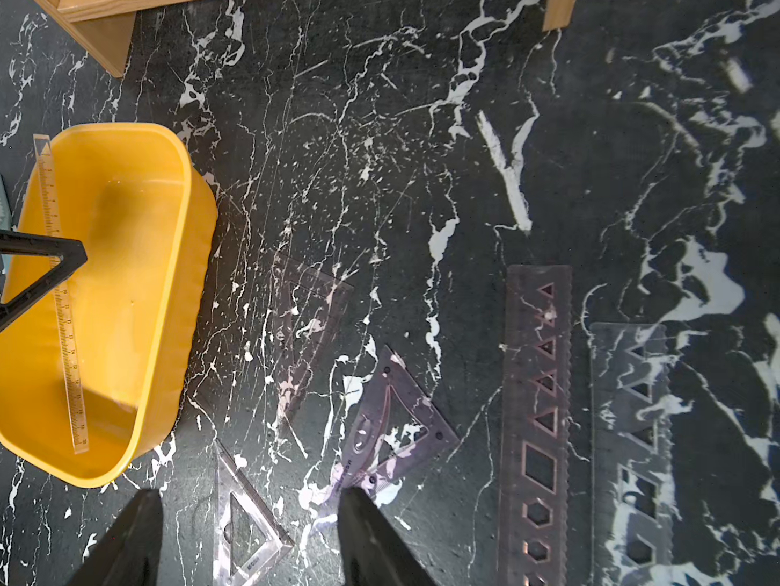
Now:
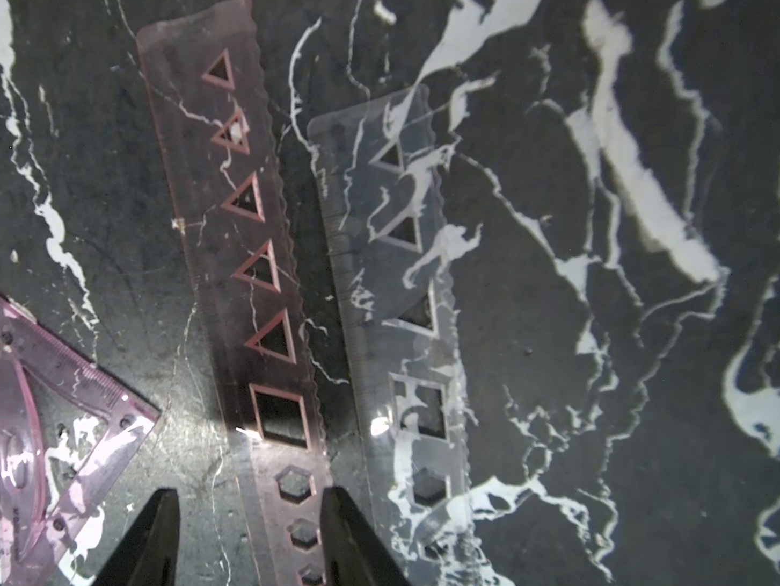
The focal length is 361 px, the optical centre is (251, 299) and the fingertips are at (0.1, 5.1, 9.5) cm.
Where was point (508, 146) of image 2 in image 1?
[713, 366]
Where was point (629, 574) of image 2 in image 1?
out of view
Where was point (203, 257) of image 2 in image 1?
[512, 365]
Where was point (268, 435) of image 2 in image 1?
[527, 474]
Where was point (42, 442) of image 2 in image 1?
[382, 429]
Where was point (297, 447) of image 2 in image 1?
[546, 488]
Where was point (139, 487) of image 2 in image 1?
[431, 477]
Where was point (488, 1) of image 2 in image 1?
[705, 299]
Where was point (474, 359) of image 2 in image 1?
[682, 476]
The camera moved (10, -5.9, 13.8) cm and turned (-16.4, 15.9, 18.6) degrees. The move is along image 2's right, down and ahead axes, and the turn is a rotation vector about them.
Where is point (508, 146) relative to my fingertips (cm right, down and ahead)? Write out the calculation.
In image 1: (713, 366)
Lens distortion: small
Without the rotation = (713, 366) rotated by (16.4, -15.9, -18.6) degrees = (510, 154)
Disparity in y = 154 - 146 = 8 px, too small to triangulate
Depth by eye ≈ 9.2 cm
Right of the camera ≈ 6.6 cm
Down from the camera ≈ -3.7 cm
From the fingertips = (right, down, depth) - fingertips = (6.6, -3.7, 9.2) - (0.1, 5.1, 9.5) = (6.5, -8.8, -0.3) cm
Is that point where the fingertips would close? no
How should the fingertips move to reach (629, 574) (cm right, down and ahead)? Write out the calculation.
In image 1: out of view, so can't triangulate
Depth by eye ≈ 11.5 cm
Right of the camera ≈ 12.1 cm
Down from the camera ≈ 8.2 cm
From the fingertips = (right, down, depth) - fingertips = (12.1, 8.2, 11.5) - (0.1, 5.1, 9.5) = (12.0, 3.1, 2.0) cm
Is that point where the fingertips would close? no
